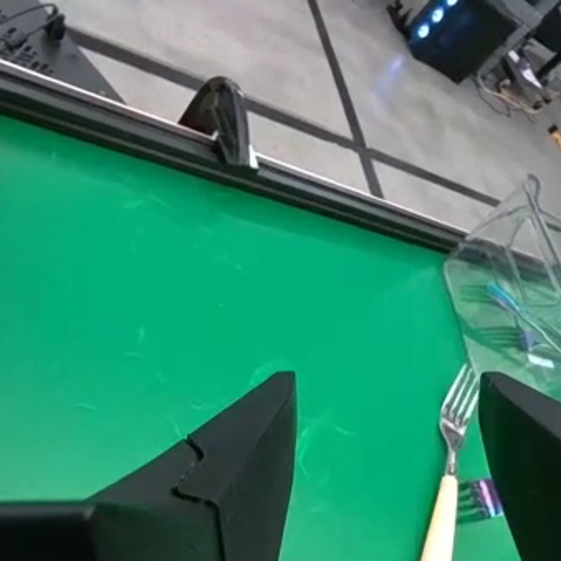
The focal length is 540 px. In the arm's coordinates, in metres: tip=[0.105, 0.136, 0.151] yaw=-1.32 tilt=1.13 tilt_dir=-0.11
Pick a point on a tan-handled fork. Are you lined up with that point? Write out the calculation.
Tan-handled fork: at (460, 399)
Going straight down, the gripper lands at: (124, 551)
Error right in the image: about 0.214 m
Error up in the image: about 0.135 m
Image right, in the arm's axes = (cos(yaw), sin(yaw)) = (cos(-1.32), sin(-1.32)) = (0.248, -0.969)
Image up, in the arm's axes = (-sin(yaw), cos(yaw)) = (0.969, 0.248)
Move = error right * image right + error up * image up = 0.214 * (0.248, -0.969) + 0.135 * (0.969, 0.248) = (0.184, -0.174) m
New position = tip + move = (0.105, 0.136) + (0.184, -0.174) = (0.289, -0.038) m
Length of the move = sqrt(0.184^2 + (-0.174)^2) = 0.253 m
Lined up (within 0.02 m)? 0.253 >= 0.02, so no
